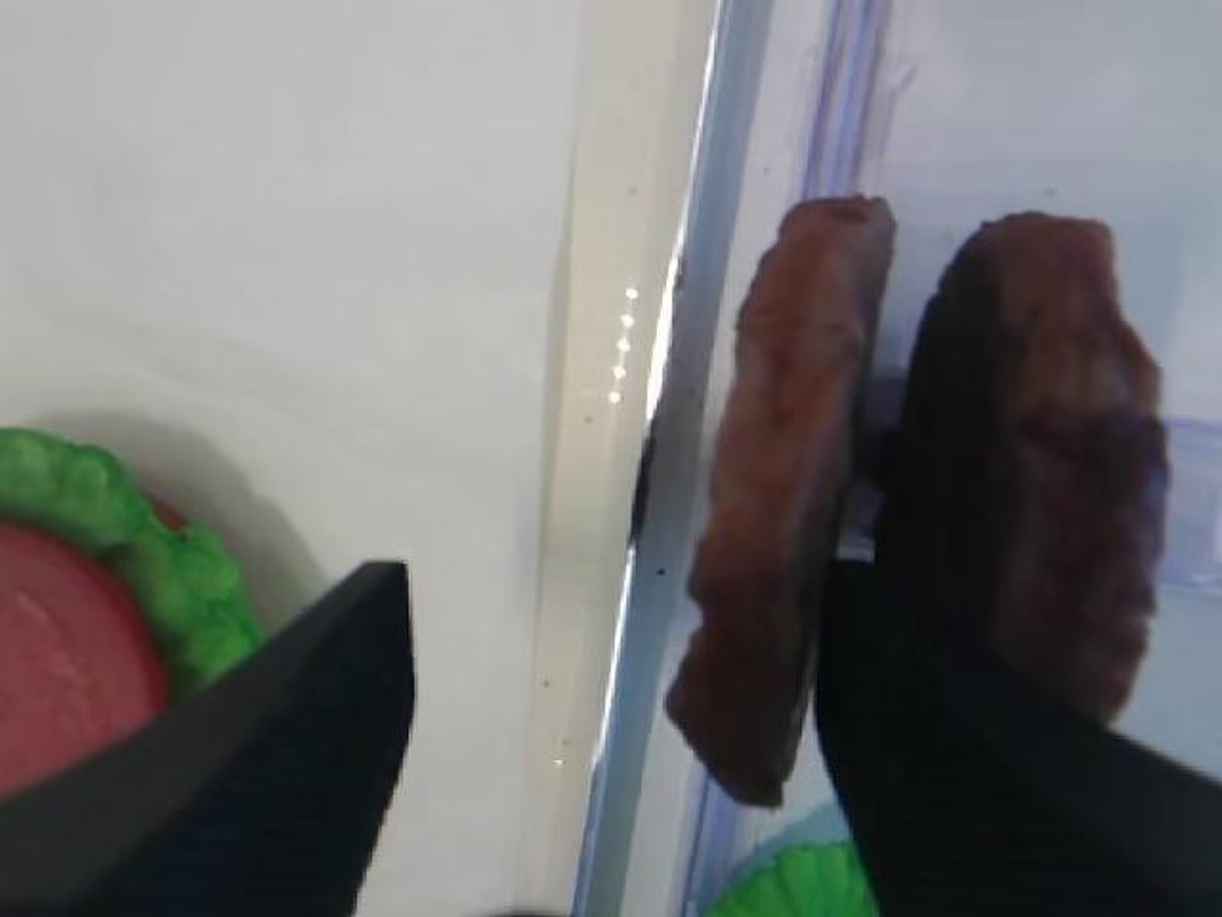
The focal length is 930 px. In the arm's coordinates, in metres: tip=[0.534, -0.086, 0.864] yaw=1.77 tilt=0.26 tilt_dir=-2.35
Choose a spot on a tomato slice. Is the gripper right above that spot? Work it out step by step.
Tomato slice: at (83, 673)
Spot straight below the gripper: (664, 488)
Error right in the picture ≈ -0.112 m
Error up in the picture ≈ -0.035 m
Picture right, in the arm's axes = (cos(yaw), sin(yaw)) = (cos(1.77), sin(1.77)) = (-0.198, 0.980)
Picture up, in the arm's axes = (-sin(yaw), cos(yaw)) = (-0.980, -0.198)
Move = error right · picture right + error up · picture up = -0.112 · (-0.198, 0.980) + (-0.035) · (-0.980, -0.198) = (0.056, -0.103) m
New position = tip + move = (0.534, -0.086) + (0.056, -0.103) = (0.590, -0.189) m
Length of the move = √(0.056² + (-0.103)²) = 0.117 m
Lined up (within 0.02 m)? 0.117 ≥ 0.02, so no
